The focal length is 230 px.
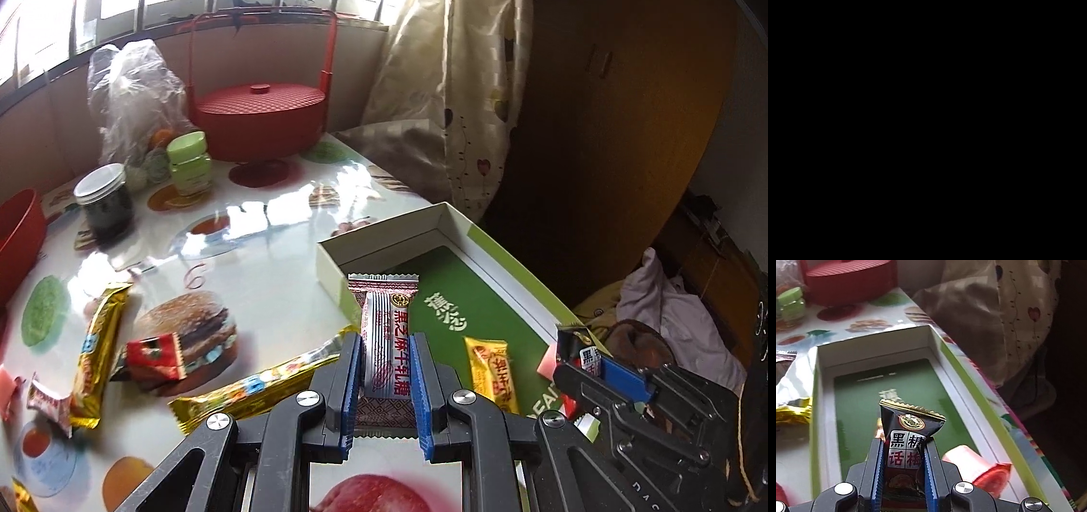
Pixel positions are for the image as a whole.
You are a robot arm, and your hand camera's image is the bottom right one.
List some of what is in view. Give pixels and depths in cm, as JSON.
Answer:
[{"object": "pink jelly cup", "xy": [979, 467], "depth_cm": 14.9}, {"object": "black plum candy", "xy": [907, 448], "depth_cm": 10.9}]

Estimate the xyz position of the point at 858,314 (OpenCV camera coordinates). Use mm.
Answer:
(-136, -138, 404)

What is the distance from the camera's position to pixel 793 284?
41.5 cm

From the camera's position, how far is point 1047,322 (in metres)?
0.571

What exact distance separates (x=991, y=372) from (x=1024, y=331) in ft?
0.485

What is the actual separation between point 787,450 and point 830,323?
26.8 centimetres

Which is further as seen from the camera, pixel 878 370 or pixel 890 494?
pixel 878 370

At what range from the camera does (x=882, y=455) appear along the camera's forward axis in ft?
0.342

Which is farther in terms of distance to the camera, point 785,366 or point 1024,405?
point 1024,405

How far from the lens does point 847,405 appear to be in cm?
22.9

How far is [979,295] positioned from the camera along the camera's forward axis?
0.598 meters

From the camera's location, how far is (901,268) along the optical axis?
66.1 centimetres

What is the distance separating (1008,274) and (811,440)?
0.600 m

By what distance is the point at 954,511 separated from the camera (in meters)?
0.073

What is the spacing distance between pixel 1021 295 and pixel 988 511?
0.613m

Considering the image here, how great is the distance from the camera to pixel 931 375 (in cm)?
26.8

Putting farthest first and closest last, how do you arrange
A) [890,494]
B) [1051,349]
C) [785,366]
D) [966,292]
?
[1051,349] > [966,292] > [785,366] > [890,494]

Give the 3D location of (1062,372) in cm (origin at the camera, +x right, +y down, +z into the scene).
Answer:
(53.3, -5.5, 81.1)
